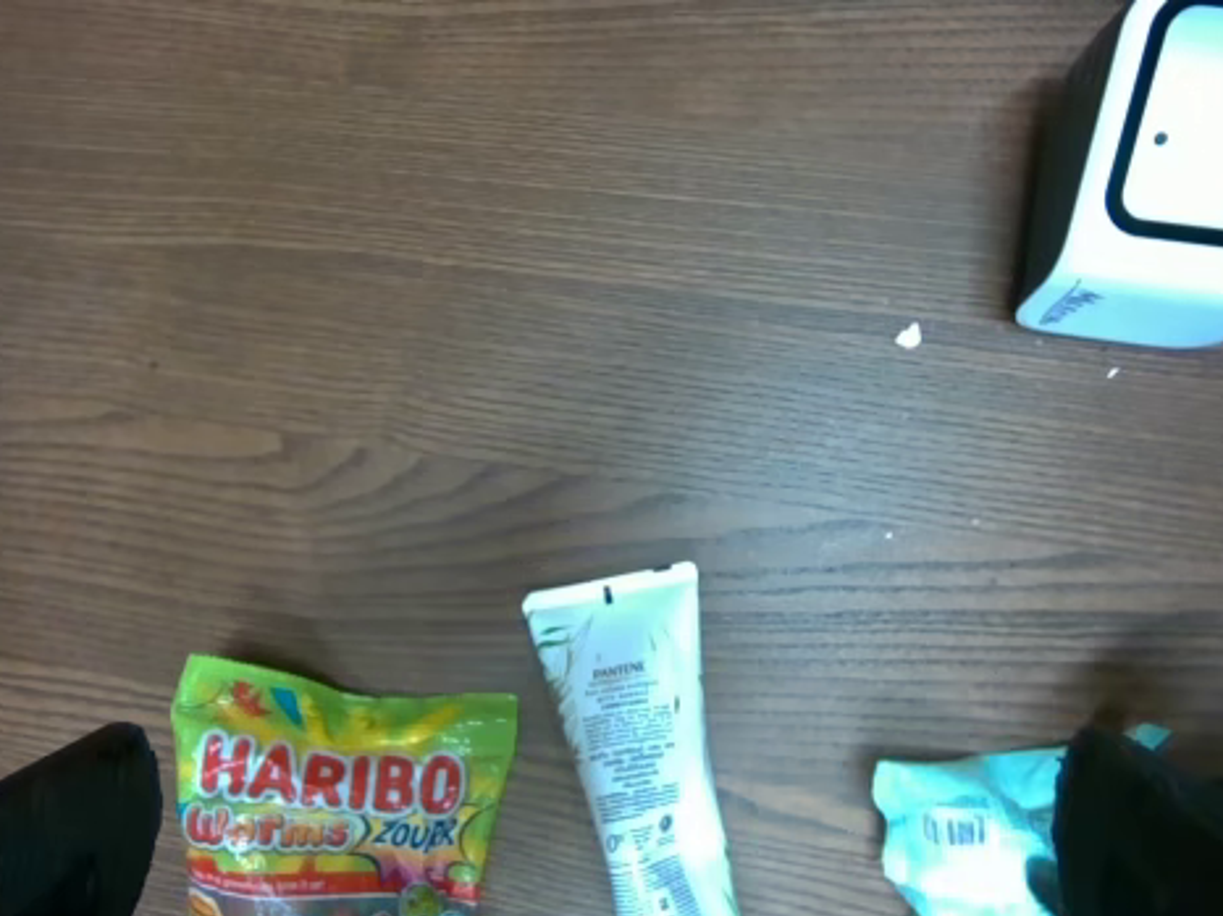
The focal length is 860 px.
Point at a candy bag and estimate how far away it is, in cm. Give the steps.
Location: (337, 786)
Opposite edges: (179, 800), (499, 800)
Size in pixels = 499 - 179 = 320 px
True size ≈ 12.9 cm
Depth = focal length · true size / size in pixels = 860 · 12.9 / 320 = 34.7 cm
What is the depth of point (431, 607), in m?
0.386
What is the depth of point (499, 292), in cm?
39.7
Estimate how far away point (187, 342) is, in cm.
40.4
